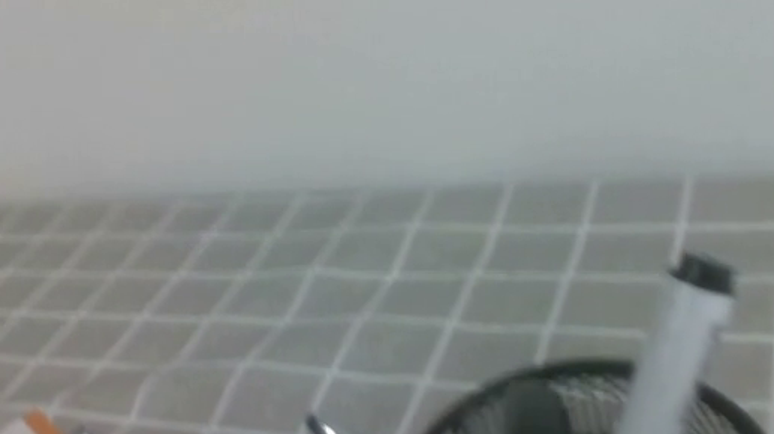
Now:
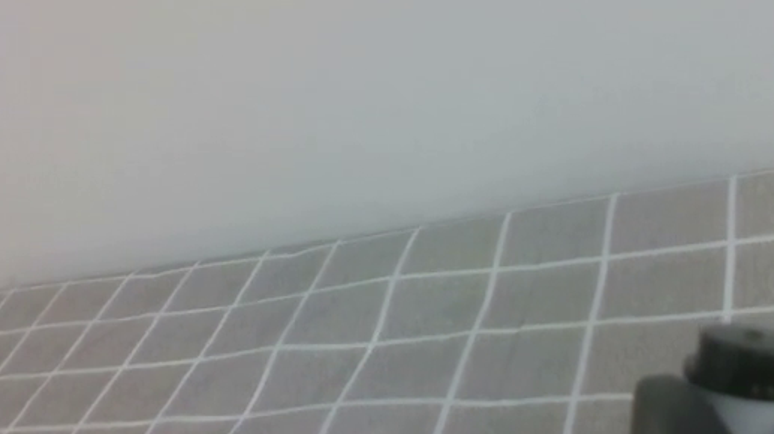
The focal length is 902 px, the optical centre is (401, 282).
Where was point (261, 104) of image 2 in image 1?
[316, 69]
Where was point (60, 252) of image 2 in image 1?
[118, 173]
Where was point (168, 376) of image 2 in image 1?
[219, 283]
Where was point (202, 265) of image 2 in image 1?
[245, 198]
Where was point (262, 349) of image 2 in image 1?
[300, 269]
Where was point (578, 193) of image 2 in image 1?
[568, 174]
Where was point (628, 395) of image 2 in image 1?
[589, 329]
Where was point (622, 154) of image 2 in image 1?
[607, 147]
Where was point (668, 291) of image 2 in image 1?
[629, 257]
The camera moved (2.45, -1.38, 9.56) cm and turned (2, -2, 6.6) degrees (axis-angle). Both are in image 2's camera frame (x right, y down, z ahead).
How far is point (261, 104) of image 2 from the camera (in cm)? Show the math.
In image 1: (316, 69)
Lens distortion: small
Without the rotation = (316, 69) rotated by (-2, 2, -6.6) degrees = (326, 112)
Disparity in x = 326 − 261 = 65 px
Pixels from centre = 326 − 401 = -75 px
Depth = (focal length × move right − pixels from centre × move ahead) ÷ disparity = (902 × 2.45 − (-75) × 9.56) ÷ 65 = (2209.9 − (-717)) ÷ 65 = 2926.9 ÷ 65 = 45.0 cm
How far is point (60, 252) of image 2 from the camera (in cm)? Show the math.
In image 1: (118, 173)
Lens distortion: small
Without the rotation = (118, 173) rotated by (-2, 2, -6.6) degrees = (144, 237)
Disparity in x = 144 − 60 = 84 px
Pixels from centre = 144 − 401 = -257 px
Depth = (focal length × move right − pixels from centre × move ahead) ÷ disparity = (902 × 2.45 − (-257) × 9.56) ÷ 84 = (2209.9 − (-2456.92)) ÷ 84 = 4666.82 ÷ 84 = 55.6 cm
